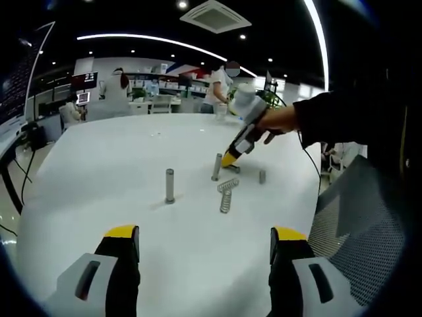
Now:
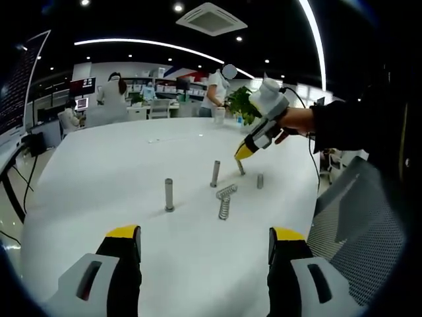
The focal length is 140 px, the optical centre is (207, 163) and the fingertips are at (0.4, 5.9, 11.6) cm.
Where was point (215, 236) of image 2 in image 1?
[216, 229]
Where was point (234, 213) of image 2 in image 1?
[235, 207]
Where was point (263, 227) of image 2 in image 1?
[265, 222]
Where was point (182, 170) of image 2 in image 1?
[184, 162]
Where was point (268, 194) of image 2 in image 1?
[270, 189]
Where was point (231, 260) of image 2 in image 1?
[232, 255]
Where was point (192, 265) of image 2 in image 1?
[192, 259]
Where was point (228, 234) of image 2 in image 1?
[228, 229]
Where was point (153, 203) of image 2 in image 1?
[153, 194]
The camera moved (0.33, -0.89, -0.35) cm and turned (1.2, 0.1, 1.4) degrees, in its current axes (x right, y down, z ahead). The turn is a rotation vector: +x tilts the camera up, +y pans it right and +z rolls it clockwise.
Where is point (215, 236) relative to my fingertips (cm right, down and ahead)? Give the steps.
In image 1: (216, 229)
Lens distortion: small
Without the rotation = (216, 229) rotated by (-1.2, -0.1, -1.4) degrees = (218, 232)
Shift in y = 232 - 236 = -4 px, too small to triangulate
Depth ~ 18.5 cm
Right of the camera ~ 1.1 cm
Down from the camera ~ 10.6 cm
From the fingertips = (right, down, depth) - fingertips = (1.1, 10.6, 18.5) - (0.4, 5.9, 11.6) = (0.7, 4.7, 6.9) cm
Between the fingers? no
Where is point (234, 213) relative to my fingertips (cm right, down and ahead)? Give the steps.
In image 1: (235, 207)
Lens distortion: small
Without the rotation = (235, 207) rotated by (-1.2, -0.1, -1.4) degrees = (236, 210)
Shift in y = 210 - 213 = -3 px, too small to triangulate
Depth ~ 23.3 cm
Right of the camera ~ 4.7 cm
Down from the camera ~ 8.8 cm
From the fingertips = (right, down, depth) - fingertips = (4.7, 8.8, 23.3) - (0.4, 5.9, 11.6) = (4.3, 2.9, 11.7) cm
Between the fingers? no
